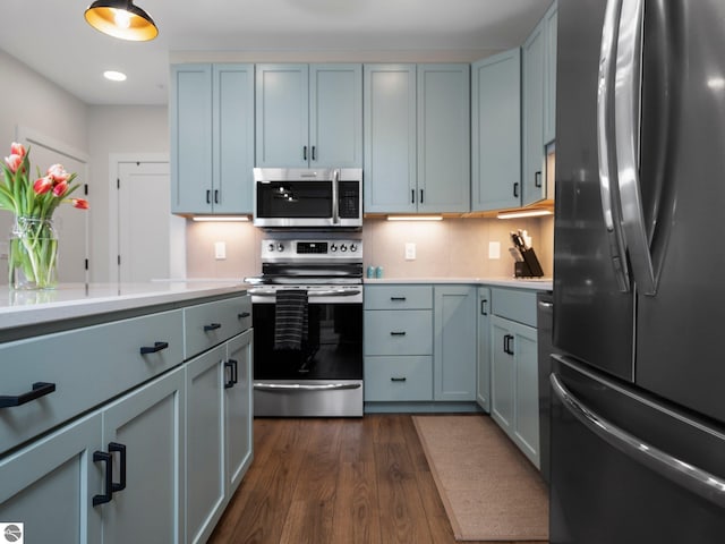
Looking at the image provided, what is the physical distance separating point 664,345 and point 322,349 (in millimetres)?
2304

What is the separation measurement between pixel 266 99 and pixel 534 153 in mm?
1891

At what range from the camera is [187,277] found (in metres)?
3.39

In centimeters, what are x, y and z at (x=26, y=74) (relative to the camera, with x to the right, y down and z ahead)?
(-287, -169, 355)

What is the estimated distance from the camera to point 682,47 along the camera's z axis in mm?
552

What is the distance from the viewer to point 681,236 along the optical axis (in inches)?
22.0

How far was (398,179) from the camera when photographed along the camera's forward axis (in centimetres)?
305

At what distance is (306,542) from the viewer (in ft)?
4.90

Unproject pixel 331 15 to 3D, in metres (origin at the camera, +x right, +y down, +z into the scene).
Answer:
(-0.20, -1.68, 2.73)

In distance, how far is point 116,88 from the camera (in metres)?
3.99

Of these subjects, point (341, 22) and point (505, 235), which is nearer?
point (341, 22)

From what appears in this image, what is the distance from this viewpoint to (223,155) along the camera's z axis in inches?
120

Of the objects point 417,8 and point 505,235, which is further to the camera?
point 505,235

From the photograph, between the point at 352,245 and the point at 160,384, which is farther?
the point at 352,245

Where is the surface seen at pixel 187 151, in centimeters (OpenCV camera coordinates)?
(-129, -89, 307)

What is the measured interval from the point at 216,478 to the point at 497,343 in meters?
1.67

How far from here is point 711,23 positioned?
515 millimetres

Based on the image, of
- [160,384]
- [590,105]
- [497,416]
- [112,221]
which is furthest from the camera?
[112,221]

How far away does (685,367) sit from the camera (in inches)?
21.6

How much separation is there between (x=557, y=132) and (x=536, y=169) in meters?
1.70

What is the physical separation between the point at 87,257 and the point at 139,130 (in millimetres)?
1440

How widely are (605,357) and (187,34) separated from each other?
3.35 m

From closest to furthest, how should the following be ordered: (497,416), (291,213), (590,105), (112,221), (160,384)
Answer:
(590,105) < (160,384) < (497,416) < (291,213) < (112,221)
